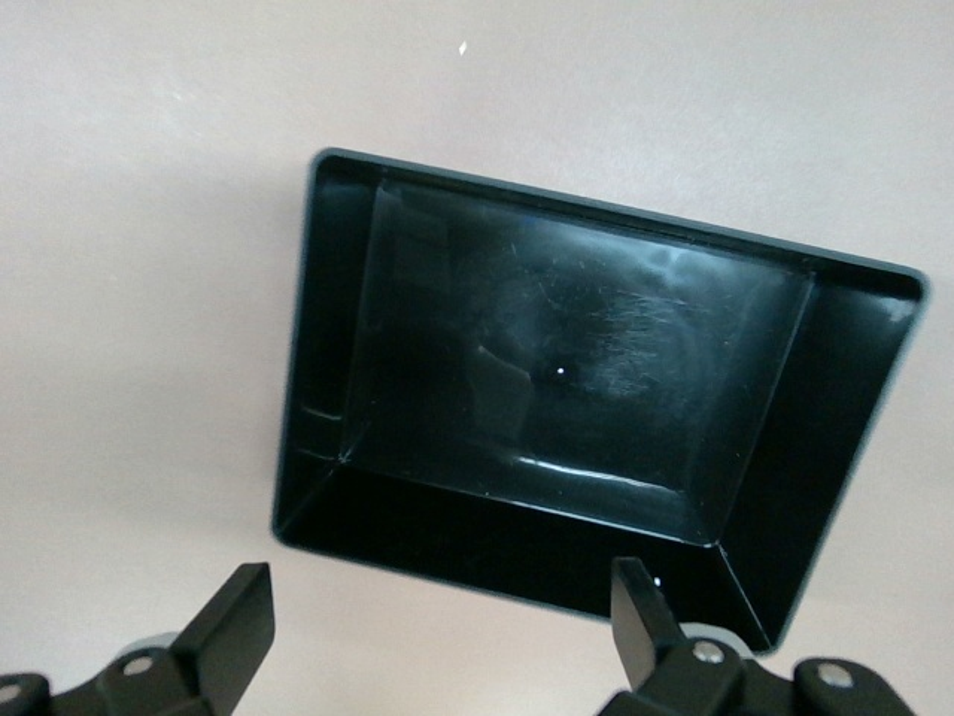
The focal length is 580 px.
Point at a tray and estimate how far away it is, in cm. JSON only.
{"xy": [596, 404], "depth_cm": 42.3}
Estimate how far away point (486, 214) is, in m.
0.394
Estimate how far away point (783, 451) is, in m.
0.377
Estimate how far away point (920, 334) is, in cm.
38.5
